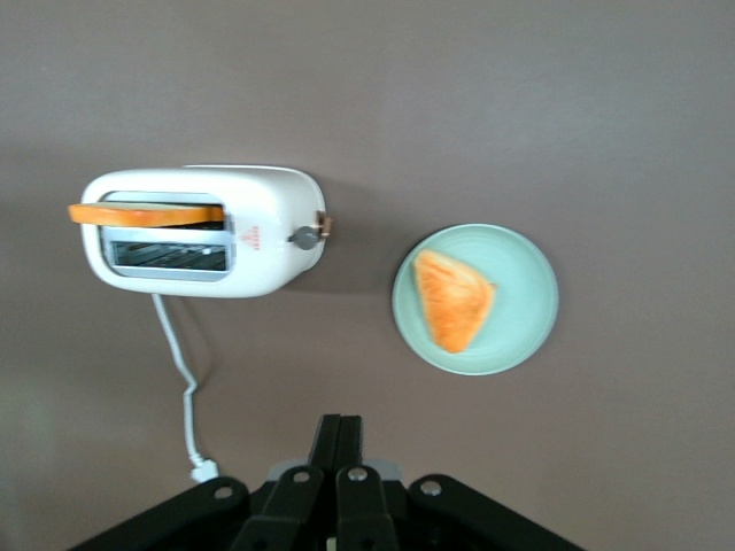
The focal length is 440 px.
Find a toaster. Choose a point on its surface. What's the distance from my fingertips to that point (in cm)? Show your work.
Where the fingertips would meet: pixel (344, 428), depth ≈ 15.5 cm
Toaster: pixel (200, 230), depth ≈ 44.3 cm
Ahead = object depth − fingertip depth = 44.3 − 15.5 = 28.8 cm
Right of the fingertips ≈ -16.3 cm
Down from the fingertips ≈ -10.0 cm
Straight-line distance = √(ahead² + right² + down²) = √(28.8² + (-16.3)² + (-10.0)²) = 34.6 cm
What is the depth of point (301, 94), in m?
0.55
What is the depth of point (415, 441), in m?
0.64
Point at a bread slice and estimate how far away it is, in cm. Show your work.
Position in the image: (457, 297)
Opposite edges: (417, 286), (482, 322)
Apparent span = √((482 − 417)² + (322 − 286)²) = 74 px
Real span ≈ 9.5 cm
Distance from the camera = focal length × real span / apparent span = 440 × 9.5 / 74 = 56.5 cm
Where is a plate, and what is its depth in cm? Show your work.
Position in the image: (521, 318)
Opposite edges: (393, 299), (557, 299)
Apparent span = 557 − 393 = 164 px
Real span ≈ 20.5 cm
Distance from the camera = focal length × real span / apparent span = 440 × 20.5 / 164 = 55.0 cm
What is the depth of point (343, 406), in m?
0.64
